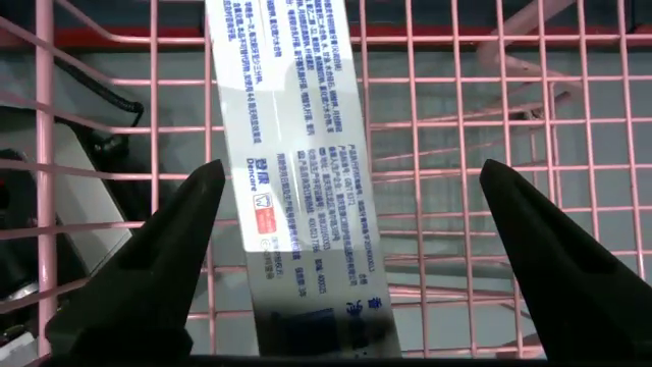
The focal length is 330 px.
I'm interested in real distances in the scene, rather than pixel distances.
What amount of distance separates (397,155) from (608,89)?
1.653 ft

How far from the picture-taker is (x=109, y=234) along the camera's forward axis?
558 mm

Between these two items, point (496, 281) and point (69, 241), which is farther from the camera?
point (496, 281)

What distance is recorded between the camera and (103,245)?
1.816ft

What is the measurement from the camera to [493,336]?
73.4 cm

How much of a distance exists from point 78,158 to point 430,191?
67.8cm

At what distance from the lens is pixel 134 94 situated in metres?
0.79

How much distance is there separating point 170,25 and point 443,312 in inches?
34.31

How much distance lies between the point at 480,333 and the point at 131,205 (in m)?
0.77

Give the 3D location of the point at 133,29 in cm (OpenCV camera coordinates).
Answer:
(-40.0, -34.2, 73.0)

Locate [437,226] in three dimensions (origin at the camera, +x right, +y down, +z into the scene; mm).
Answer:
(271, 93, 760)

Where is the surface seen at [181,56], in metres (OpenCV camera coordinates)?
(-0.324, -0.308, 0.797)

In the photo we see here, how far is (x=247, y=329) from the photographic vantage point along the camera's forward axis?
76.0 cm

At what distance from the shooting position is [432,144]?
2.461 ft

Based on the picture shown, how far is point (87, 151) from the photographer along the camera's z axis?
55.7 centimetres

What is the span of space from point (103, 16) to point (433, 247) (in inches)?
34.57

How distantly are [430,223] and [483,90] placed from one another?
334 millimetres

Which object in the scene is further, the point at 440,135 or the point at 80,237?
the point at 440,135

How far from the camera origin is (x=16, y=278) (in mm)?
609

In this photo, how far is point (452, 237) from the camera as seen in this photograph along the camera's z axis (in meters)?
0.76

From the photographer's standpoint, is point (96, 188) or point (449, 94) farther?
point (449, 94)
